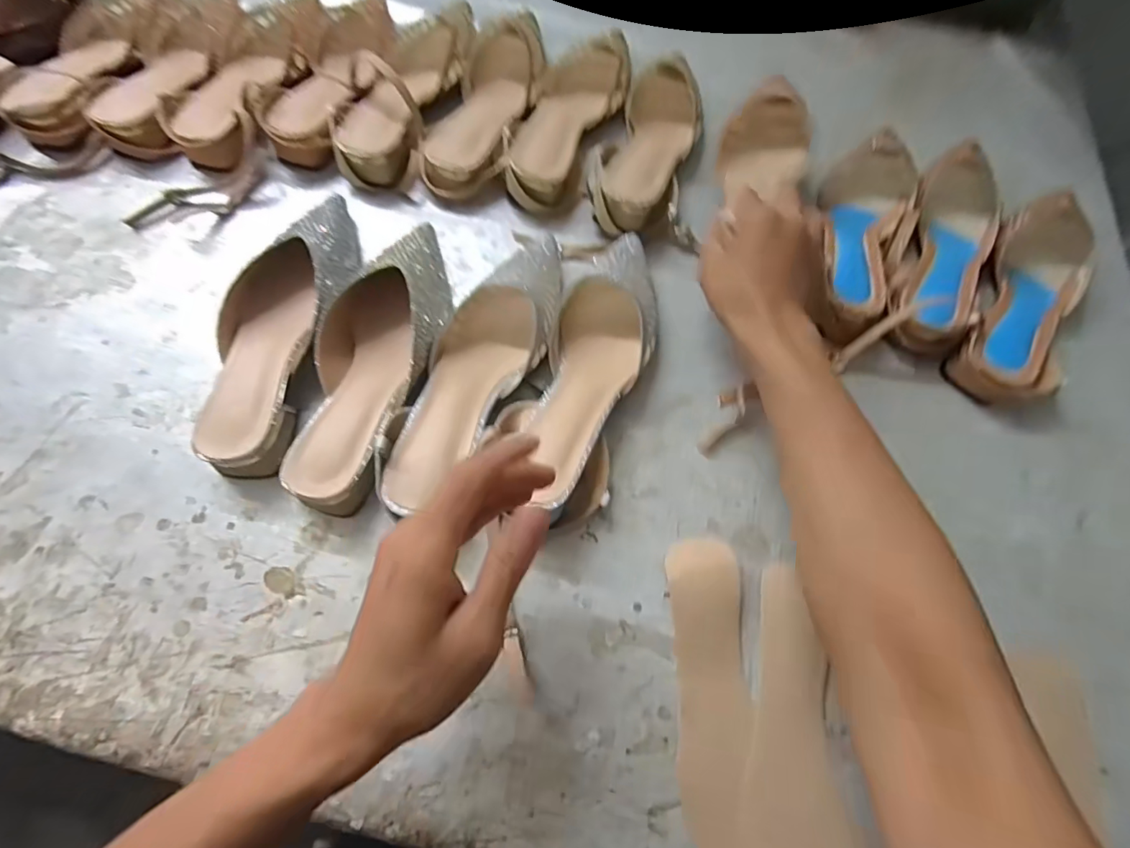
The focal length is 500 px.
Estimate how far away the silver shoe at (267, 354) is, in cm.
39.7
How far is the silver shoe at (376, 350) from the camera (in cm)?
38.8
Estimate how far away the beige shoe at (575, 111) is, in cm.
50.6
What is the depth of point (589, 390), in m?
0.373
